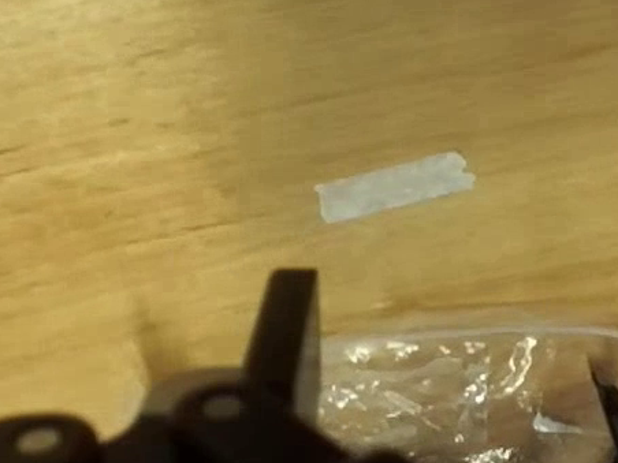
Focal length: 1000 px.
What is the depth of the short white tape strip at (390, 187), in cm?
26.3
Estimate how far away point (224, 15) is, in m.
0.233
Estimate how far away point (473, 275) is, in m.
0.284
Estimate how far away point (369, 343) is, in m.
0.295
